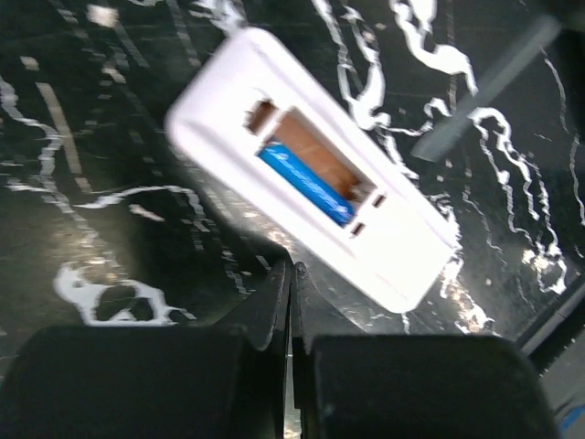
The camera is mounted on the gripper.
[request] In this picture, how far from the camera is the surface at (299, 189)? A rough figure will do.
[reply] about 0.13 m
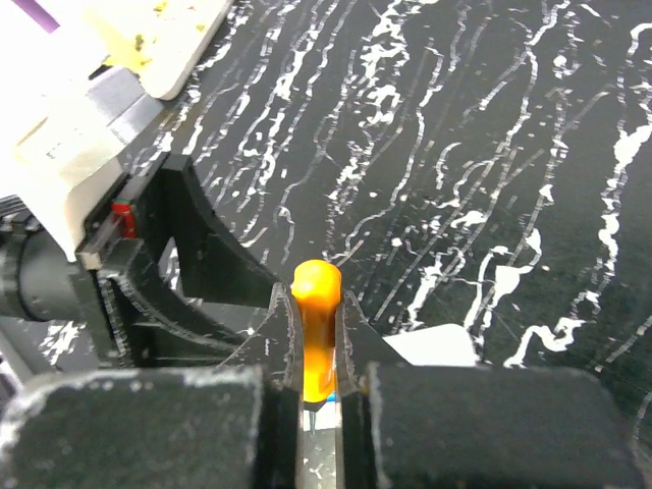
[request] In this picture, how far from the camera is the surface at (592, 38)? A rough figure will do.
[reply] about 0.28 m
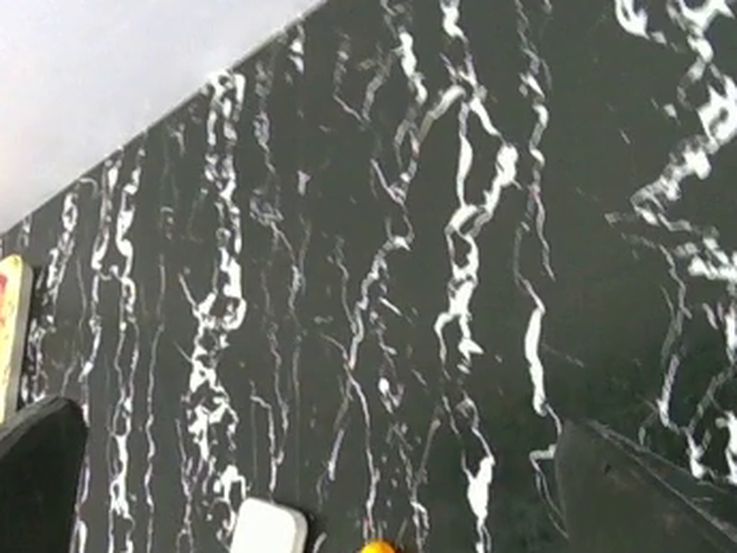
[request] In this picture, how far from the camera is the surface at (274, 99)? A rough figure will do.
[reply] about 0.59 m
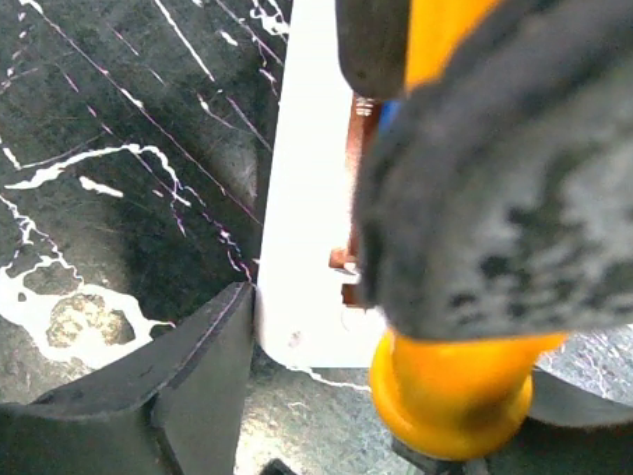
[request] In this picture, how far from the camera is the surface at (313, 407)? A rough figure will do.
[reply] about 0.16 m
